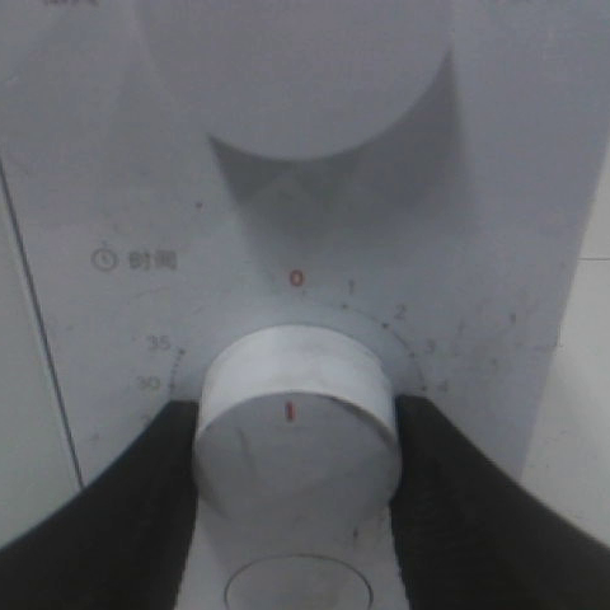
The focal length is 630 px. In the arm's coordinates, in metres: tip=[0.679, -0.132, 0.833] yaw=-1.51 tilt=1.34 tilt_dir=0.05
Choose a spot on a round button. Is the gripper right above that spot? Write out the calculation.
Round button: at (299, 591)
Where the gripper would land: (293, 447)
Error right in the image ≈ 0.003 m
Error up in the image ≈ 0.003 m
Image right, in the arm's axes = (cos(yaw), sin(yaw)) = (cos(-1.51), sin(-1.51)) = (0.061, -0.998)
Image up, in the arm's axes = (-sin(yaw), cos(yaw)) = (0.998, 0.061)
Move = error right × image right + error up × image up = 0.003 × (0.061, -0.998) + 0.003 × (0.998, 0.061) = (0.003, -0.003) m
Goal = tip + move = (0.679, -0.132) + (0.003, -0.003) = (0.682, -0.135) m
Distance to move = √(0.003² + (-0.003)²) = 0.004 m
Lined up (within 0.02 m)? 0.004 < 0.02, so yes
